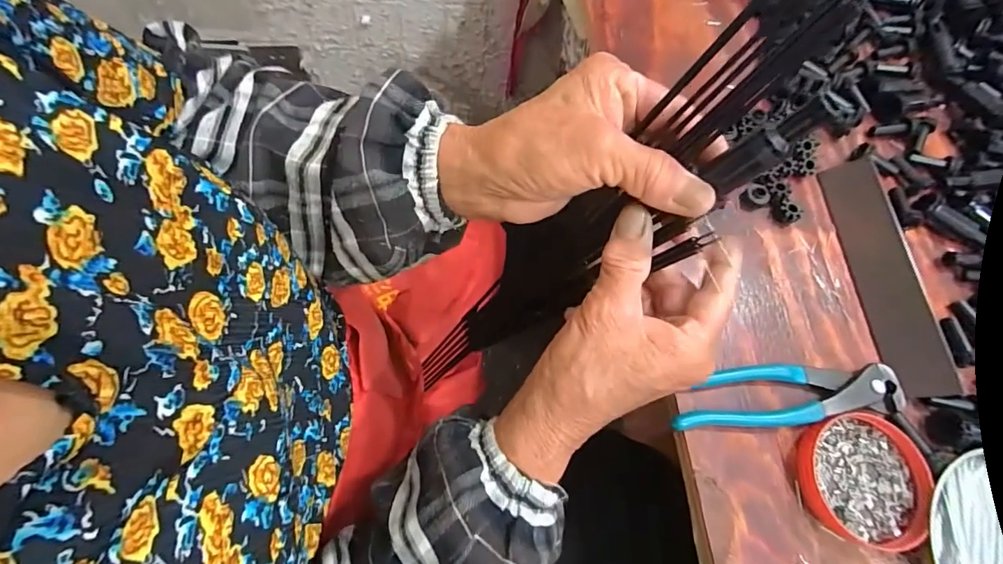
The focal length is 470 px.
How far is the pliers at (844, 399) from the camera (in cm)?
32.0
